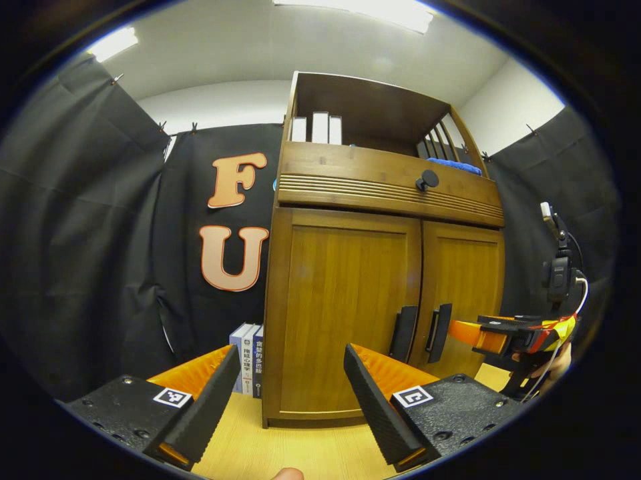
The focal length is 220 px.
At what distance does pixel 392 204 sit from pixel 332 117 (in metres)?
0.305

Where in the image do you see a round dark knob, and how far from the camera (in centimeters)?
(427,179), 31.6 centimeters

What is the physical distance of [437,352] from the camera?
0.964 ft

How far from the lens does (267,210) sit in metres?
0.776

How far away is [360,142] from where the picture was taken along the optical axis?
27.96 inches

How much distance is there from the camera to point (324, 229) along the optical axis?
1.067 ft

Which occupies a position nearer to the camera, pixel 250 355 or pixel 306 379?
pixel 306 379

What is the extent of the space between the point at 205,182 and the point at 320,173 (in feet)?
2.168

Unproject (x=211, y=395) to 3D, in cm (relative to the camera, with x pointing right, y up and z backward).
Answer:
(-4.9, -8.5, -6.6)

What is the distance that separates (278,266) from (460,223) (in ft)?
1.173

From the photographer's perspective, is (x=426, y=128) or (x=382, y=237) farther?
(x=426, y=128)

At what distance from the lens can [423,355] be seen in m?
0.318

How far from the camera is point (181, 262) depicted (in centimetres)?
71.5

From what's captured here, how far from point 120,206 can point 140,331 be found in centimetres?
54.0

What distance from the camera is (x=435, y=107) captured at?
0.495 m

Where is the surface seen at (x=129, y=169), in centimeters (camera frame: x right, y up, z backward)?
(-72.5, 32.3, -53.2)

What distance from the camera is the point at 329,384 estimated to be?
300 millimetres

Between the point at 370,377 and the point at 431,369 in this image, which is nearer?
the point at 370,377

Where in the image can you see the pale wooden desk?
(282, 453)
